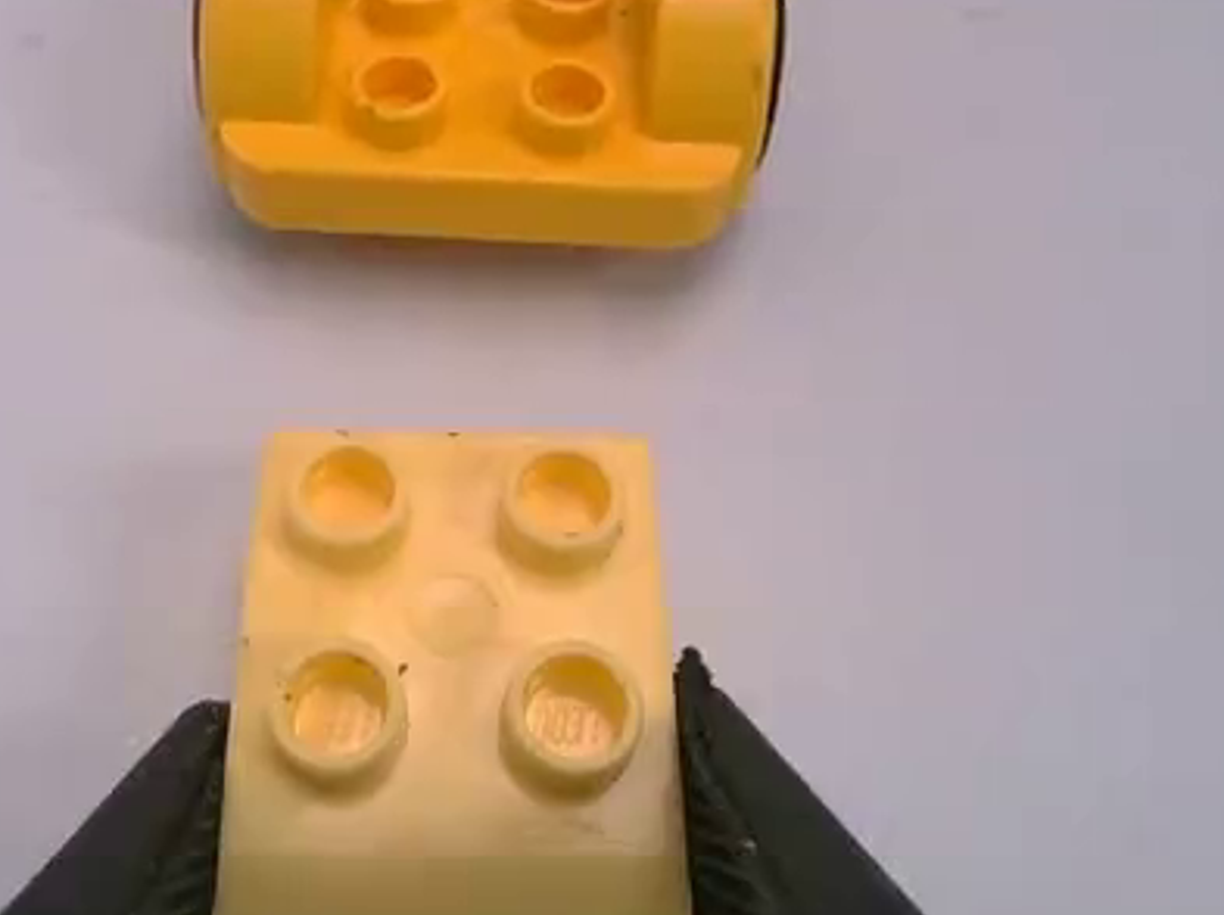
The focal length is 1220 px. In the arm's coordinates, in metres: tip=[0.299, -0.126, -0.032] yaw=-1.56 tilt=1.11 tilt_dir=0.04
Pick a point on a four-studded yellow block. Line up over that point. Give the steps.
Four-studded yellow block: at (456, 605)
Where the gripper would land: (456, 760)
Offset right in the picture ~ 0.000 m
Offset up in the picture ~ 0.009 m
Picture right, in the arm's axes = (cos(yaw), sin(yaw)) = (cos(-1.56), sin(-1.56)) = (0.011, -1.000)
Picture up, in the arm's axes = (-sin(yaw), cos(yaw)) = (1.000, 0.011)
Move = offset right * picture right + offset up * picture up = 0.000 * (0.011, -1.000) + 0.009 * (1.000, 0.011) = (0.009, 0.000) m
Target = tip + move = (0.299, -0.126) + (0.009, 0.000) = (0.308, -0.126) m
Length of the move = sqrt(0.009**2 + 0.000**2) = 0.009 m
Lined up before moving (within 0.02 m)? 0.009 < 0.02, so yes
